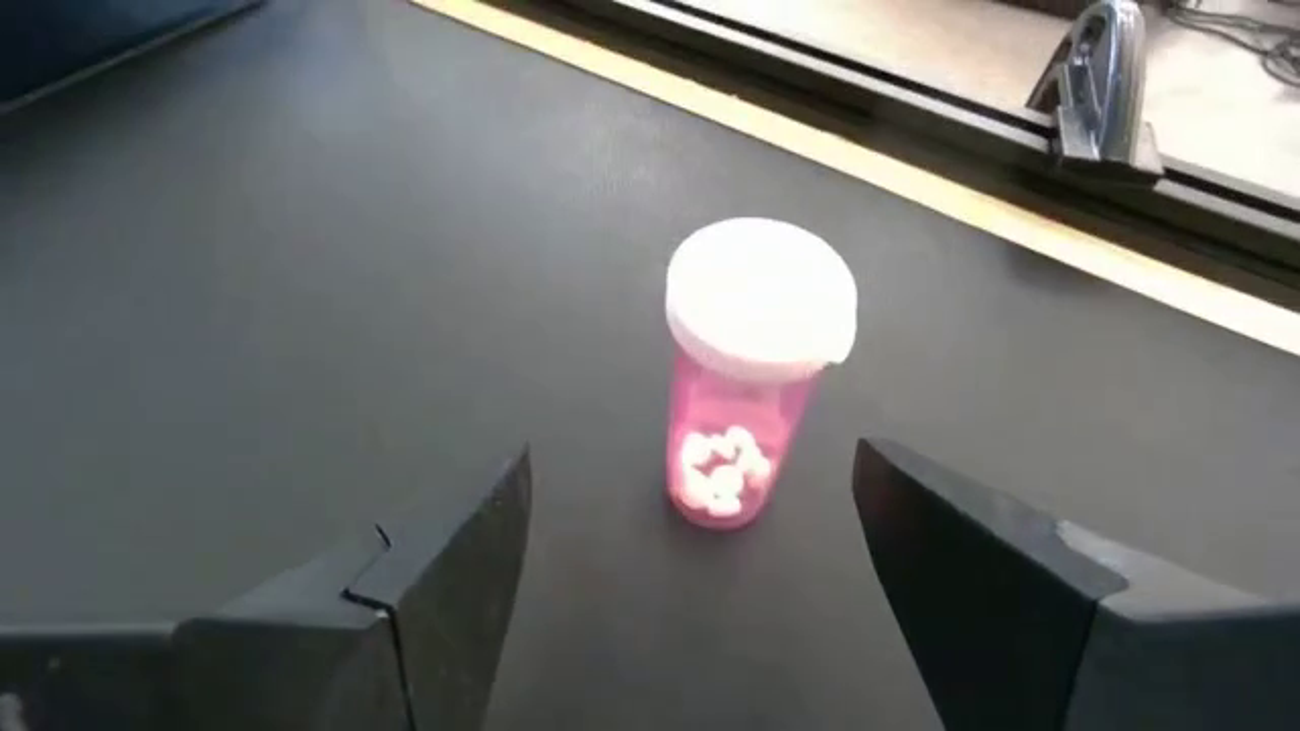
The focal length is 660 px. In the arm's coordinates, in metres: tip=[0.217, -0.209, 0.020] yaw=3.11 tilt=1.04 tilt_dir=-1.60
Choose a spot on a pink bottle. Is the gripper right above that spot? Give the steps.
Pink bottle: at (752, 376)
Going straight down, the gripper lands at: (711, 470)
Error right in the picture ≈ 0.004 m
Error up in the picture ≈ 0.000 m
Picture right, in the arm's axes = (cos(yaw), sin(yaw)) = (cos(3.11), sin(3.11)) = (-1.000, 0.032)
Picture up, in the arm's axes = (-sin(yaw), cos(yaw)) = (-0.032, -1.000)
Move = error right × picture right + error up × picture up = 0.004 × (-1.000, 0.032) + 0.000 × (-0.032, -1.000) = (-0.004, 0.000) m
Target = tip + move = (0.217, -0.209) + (-0.004, 0.000) = (0.213, -0.209) m
Distance to move = √((-0.004)² + 0.000²) = 0.004 m
Lined up (within 0.02 m)? 0.004 < 0.02, so yes
